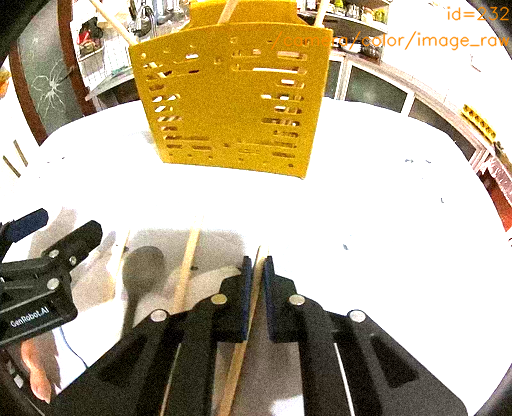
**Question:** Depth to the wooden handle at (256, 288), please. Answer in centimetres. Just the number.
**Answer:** 11

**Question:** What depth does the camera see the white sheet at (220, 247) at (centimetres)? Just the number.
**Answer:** 14

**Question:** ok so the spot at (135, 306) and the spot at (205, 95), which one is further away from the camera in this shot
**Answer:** spot at (205, 95)

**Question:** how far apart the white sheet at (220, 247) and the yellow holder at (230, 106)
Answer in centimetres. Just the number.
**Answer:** 11

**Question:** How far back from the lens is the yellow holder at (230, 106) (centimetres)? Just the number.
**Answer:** 13

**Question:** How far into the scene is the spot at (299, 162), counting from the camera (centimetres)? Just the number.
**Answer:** 17

